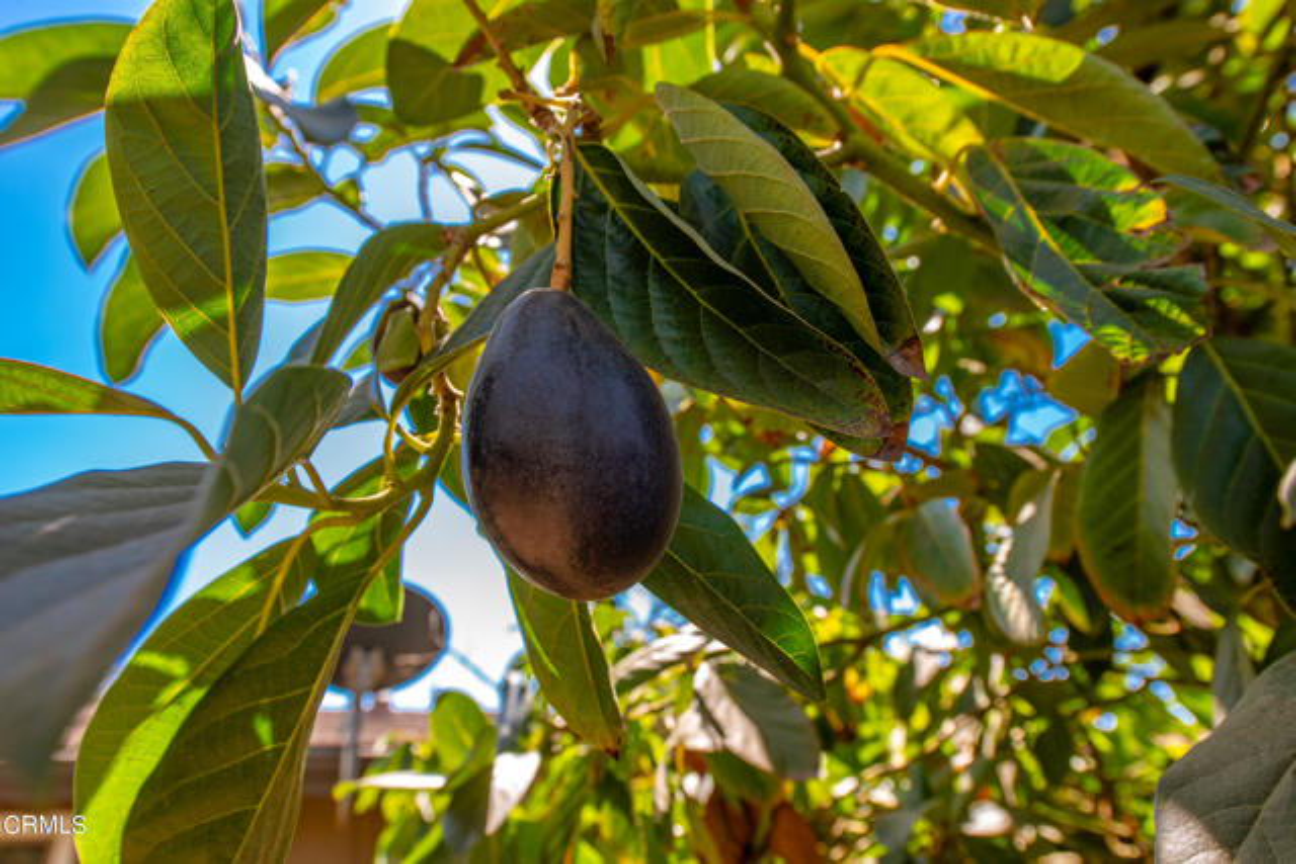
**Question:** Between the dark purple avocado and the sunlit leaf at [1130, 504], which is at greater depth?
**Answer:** The sunlit leaf.

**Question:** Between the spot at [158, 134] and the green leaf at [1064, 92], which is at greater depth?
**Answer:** The green leaf at [1064, 92].

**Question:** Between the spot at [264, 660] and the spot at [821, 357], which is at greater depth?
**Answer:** The spot at [264, 660].

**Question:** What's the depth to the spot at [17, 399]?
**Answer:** Approximately 43.8 cm.

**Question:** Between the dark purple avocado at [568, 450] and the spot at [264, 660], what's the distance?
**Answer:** Approximately 17.2 cm.

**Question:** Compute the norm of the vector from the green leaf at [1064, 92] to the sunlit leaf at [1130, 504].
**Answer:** Approximately 21.3 cm.

